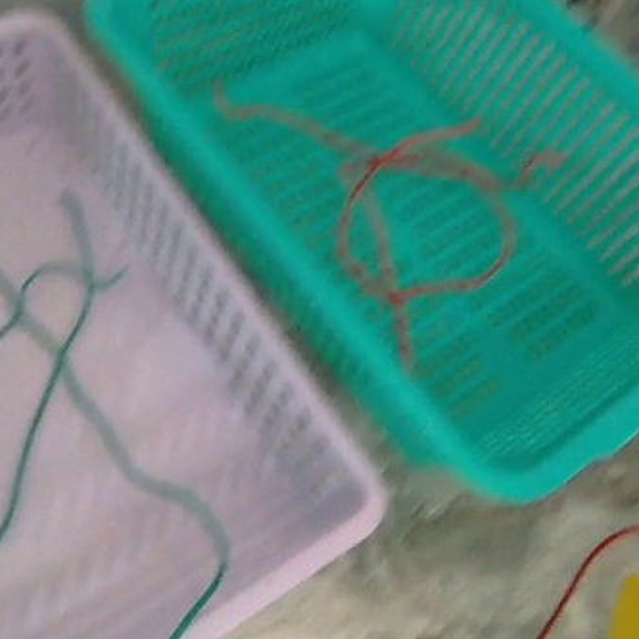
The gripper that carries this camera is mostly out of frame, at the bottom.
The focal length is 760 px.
the teal basket near (x=499, y=469) forward offset from the gripper tips along the tool axis: 0.21 m
distance from fingertips to the lavender basket near (x=212, y=286): 0.29 m
L/R offset from the gripper to the teal basket near (x=499, y=469): Right 0.12 m
